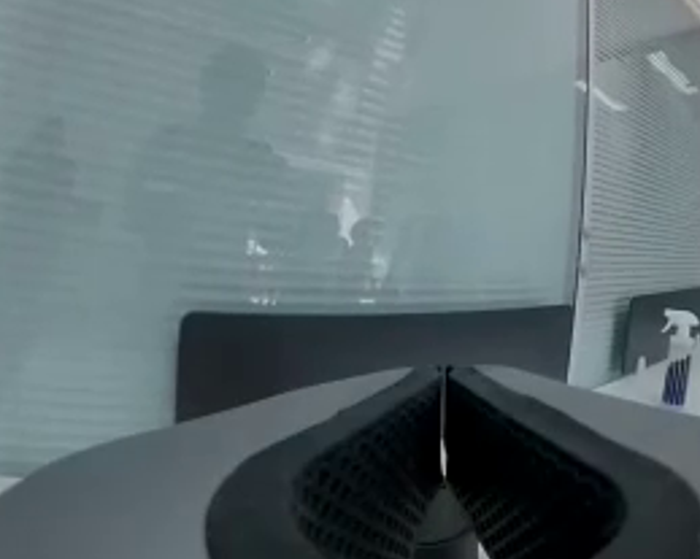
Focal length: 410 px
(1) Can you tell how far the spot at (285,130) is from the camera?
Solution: around 0.586 m
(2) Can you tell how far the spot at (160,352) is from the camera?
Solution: around 0.571 m
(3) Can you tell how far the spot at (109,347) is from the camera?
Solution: around 0.542 m
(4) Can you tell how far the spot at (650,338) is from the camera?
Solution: around 1.100 m
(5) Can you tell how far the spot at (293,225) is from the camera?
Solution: around 0.620 m
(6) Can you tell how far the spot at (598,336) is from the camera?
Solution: around 1.009 m
